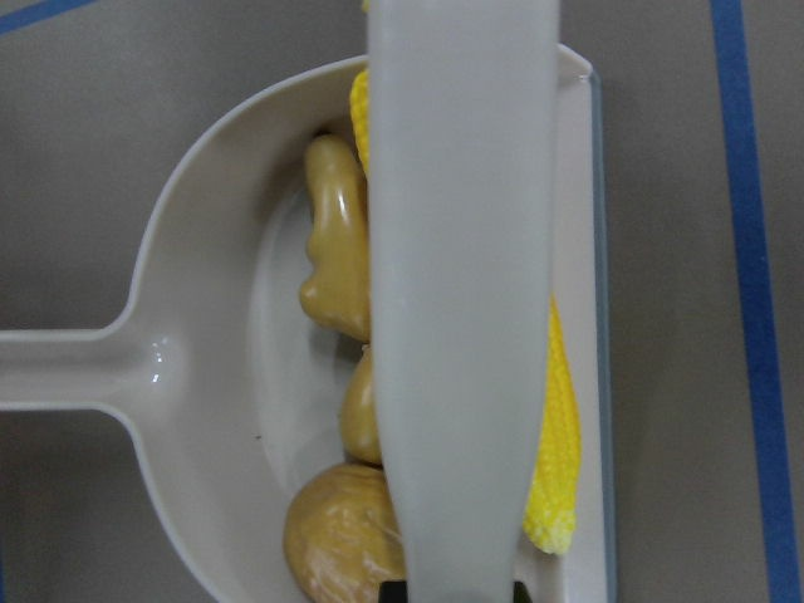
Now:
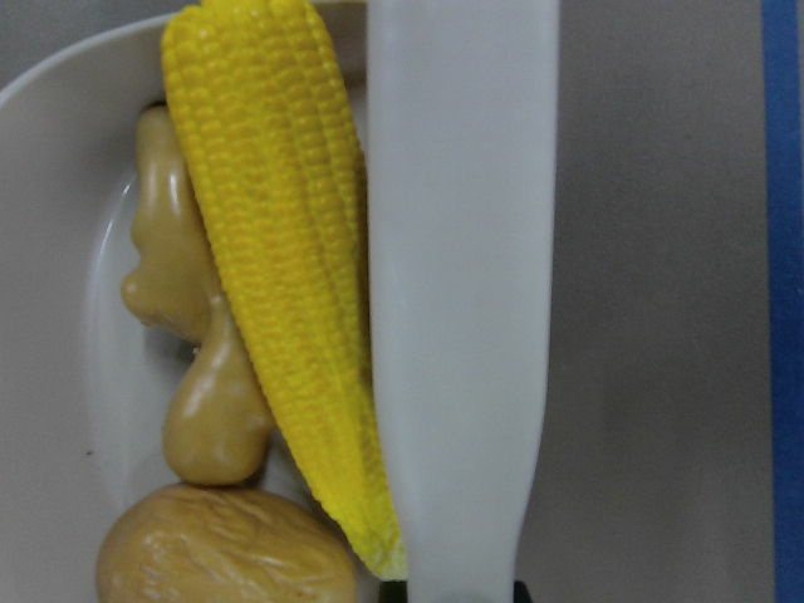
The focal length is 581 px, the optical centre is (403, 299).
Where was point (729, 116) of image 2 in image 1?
[690, 114]
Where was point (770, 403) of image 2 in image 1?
[744, 356]
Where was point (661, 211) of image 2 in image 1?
[638, 199]
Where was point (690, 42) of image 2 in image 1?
[653, 54]
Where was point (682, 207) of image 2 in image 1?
[656, 195]
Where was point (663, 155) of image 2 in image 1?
[637, 151]
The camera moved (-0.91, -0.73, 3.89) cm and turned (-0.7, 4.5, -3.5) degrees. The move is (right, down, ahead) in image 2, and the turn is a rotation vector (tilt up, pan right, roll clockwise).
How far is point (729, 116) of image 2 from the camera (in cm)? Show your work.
Match in image 1: (690, 114)
Lens distortion: small
Corrected for the turn = (690, 114) rotated by (0.7, -4.5, 3.5) degrees = (647, 129)
Parallax in x = 647 - 729 = -82 px
Pixels from centre = 647 - 403 = 244 px
Depth = (focal length · move right - pixels from centre · move ahead) / parallax = (581 · (-0.91) - 244 · 3.89) / (-82) = (-528.71 - 949.16) / (-82) = -1477.87 / (-82) = 18.0 cm
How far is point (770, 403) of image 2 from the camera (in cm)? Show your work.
Match in image 1: (744, 356)
Lens distortion: small
Corrected for the turn = (744, 356) rotated by (0.7, -4.5, 3.5) degrees = (681, 365)
Parallax in x = 681 - 770 = -89 px
Pixels from centre = 681 - 403 = 278 px
Depth = (focal length · move right - pixels from centre · move ahead) / parallax = (581 · (-0.91) - 278 · 3.89) / (-89) = (-528.71 - 1081.42) / (-89) = -1610.13 / (-89) = 18.1 cm
